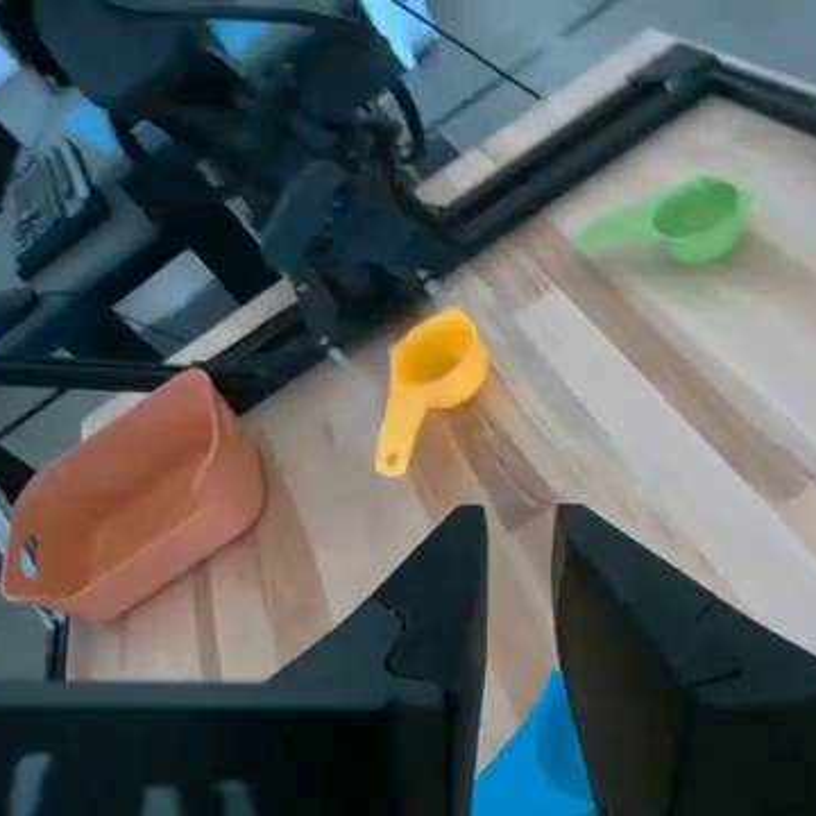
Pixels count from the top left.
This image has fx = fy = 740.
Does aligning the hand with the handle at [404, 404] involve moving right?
No

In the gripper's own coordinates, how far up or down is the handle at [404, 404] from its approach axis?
Down by 12.9 cm

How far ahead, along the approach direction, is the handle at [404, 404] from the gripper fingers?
41.8 cm

